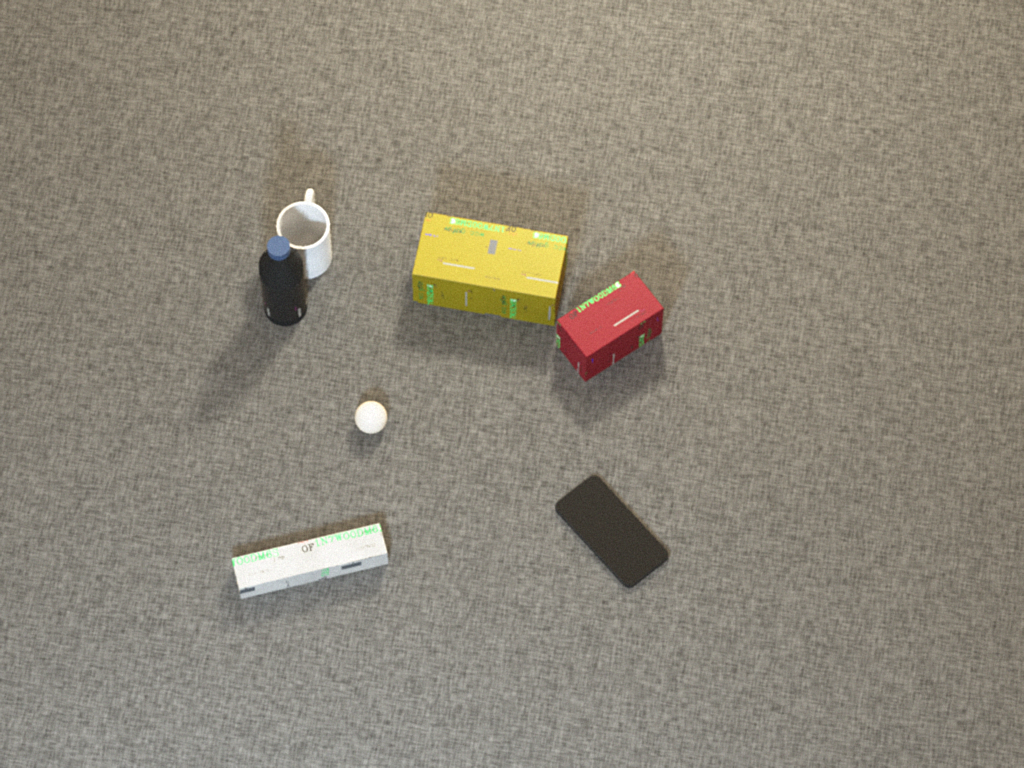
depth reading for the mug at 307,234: 521 centimetres
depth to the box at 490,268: 510 centimetres
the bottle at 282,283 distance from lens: 504 centimetres
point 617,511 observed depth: 504 centimetres
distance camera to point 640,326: 508 centimetres
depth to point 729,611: 499 centimetres
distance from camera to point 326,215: 512 centimetres
